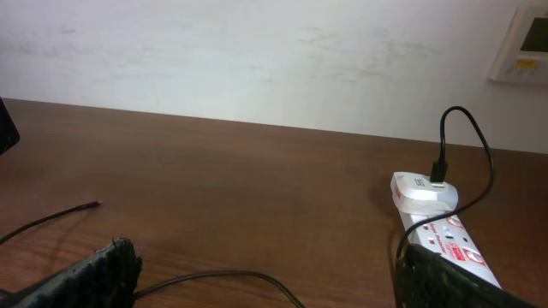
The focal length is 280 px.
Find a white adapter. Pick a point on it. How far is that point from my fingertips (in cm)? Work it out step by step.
Where the fingertips would meet: pixel (270, 255), depth ≈ 9.5 cm
White adapter: pixel (423, 198), depth ≈ 33.2 cm
Forward = object depth - fingertip depth = 33.2 - 9.5 = 23.7 cm
Right of the fingertips ≈ 18.2 cm
Down from the fingertips ≈ 1.9 cm
Total distance = √(forward² + right² + down²) = √(23.7² + 18.2² + 1.9²) = 29.9 cm
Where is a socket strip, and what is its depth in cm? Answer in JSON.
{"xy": [442, 235], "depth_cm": 31.1}
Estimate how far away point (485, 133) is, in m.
0.574
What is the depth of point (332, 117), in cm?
60.8
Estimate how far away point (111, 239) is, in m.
0.319
